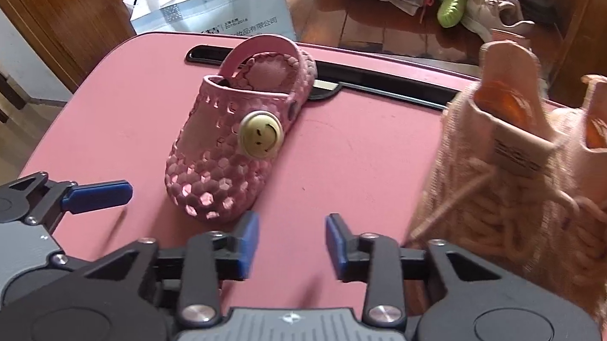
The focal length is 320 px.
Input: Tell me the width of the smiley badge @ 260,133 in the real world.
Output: 2.6 cm
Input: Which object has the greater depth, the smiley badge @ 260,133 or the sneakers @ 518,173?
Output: the smiley badge
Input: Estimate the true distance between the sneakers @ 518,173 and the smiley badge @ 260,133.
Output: 13.1 cm
